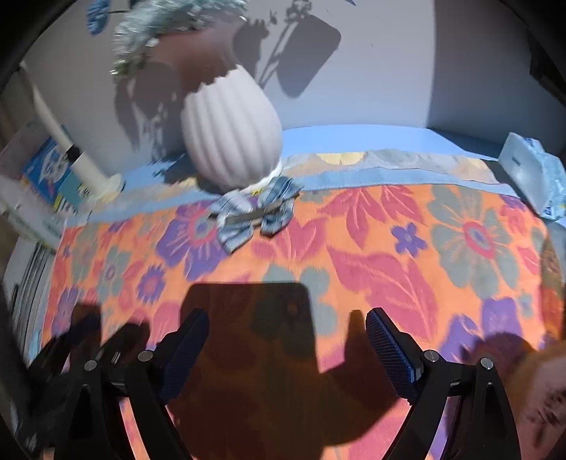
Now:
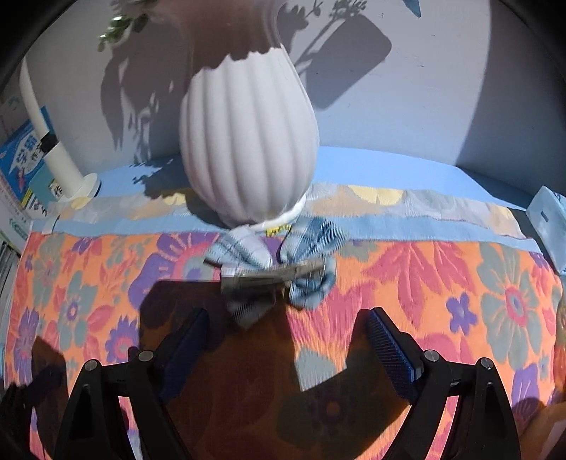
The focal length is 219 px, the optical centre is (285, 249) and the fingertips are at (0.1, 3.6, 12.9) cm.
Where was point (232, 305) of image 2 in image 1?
[223, 237]
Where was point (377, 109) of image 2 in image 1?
[341, 89]
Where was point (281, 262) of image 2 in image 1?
[257, 208]
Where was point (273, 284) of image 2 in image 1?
[250, 221]
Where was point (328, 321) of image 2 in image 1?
[290, 244]
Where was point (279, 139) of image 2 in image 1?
[245, 131]
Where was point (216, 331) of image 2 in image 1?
[215, 258]
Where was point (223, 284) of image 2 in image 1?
[218, 226]
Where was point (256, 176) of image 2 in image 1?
[235, 156]
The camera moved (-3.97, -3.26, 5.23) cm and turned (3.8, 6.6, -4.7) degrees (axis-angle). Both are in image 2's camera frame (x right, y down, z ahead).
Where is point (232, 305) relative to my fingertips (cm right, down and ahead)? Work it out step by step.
Match in image 1: (223, 237)
Lens distortion: small
Corrected for the turn = (223, 237) rotated by (-3.8, -6.6, 4.7) degrees = (196, 245)
Shift in y = 245 - 305 = -60 px
Pixels from centre = 245 - 249 = -4 px
Depth = (focal length × move down - pixels from centre × move ahead) / shift = (219 × (-3.26) - (-4) × 5.23) / (-60) = (-713.94 - (-20.92)) / (-60) = -693.02 / (-60) = 11.6 cm
Right of the camera ≈ -3.0 cm
Down from the camera ≈ 3.1 cm
From the fingertips = (right, down, depth) - fingertips = (-3.0, 3.1, 11.6) - (0.1, 3.6, 12.9) = (-3.1, -0.5, -1.3) cm
Between the fingers? maybe
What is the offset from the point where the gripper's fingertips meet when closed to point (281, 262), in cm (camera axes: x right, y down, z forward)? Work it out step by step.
Match in image 1: (257, 208)
Lens distortion: small
Corrected for the turn = (257, 208) rotated by (-3.8, -6.6, 4.7) degrees = (234, 219)
Shift in x = 234 - 281 = -47 px
Pixels from centre = 234 - 285 = -51 px
Depth = (focal length × move right - pixels from centre × move ahead) / shift = (219 × (-3.97) - (-51) × 5.23) / (-47) = (-869.43 - (-266.73)) / (-47) = -602.7 / (-47) = 12.8 cm
Right of the camera = (x - centre x) × depth / focal length = (281 - 285) × 12.8 / 219 = -0.2 cm
Down from the camera = (y - centre y) × depth / focal length = (262 - 249) × 12.8 / 219 = 0.8 cm
From the fingertips = (right, down, depth) - fingertips = (-0.2, 0.8, 12.8) - (0.1, 3.6, 12.9) = (-0.3, -2.8, -0.1) cm
Between the fingers? no
